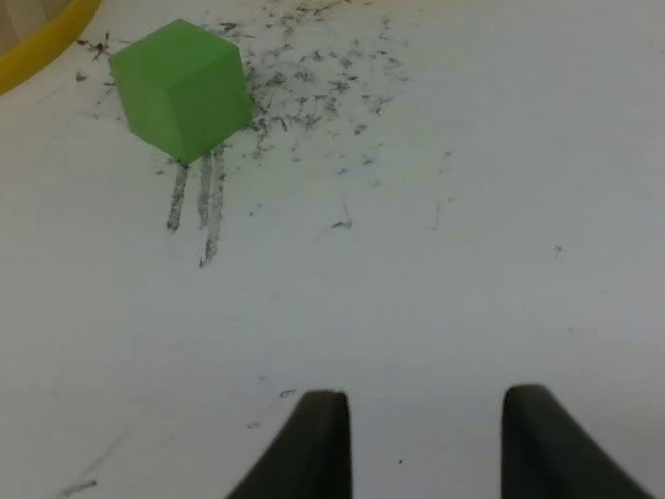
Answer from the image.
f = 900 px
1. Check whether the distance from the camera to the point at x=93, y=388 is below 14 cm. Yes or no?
no
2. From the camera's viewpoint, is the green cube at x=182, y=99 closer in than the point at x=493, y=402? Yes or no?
no
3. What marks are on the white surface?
It has dark scuffs, streaks and specks.
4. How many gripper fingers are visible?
Two gripper fingers.
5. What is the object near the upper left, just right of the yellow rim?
It is a green cube.
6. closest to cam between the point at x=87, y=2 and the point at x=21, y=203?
the point at x=21, y=203
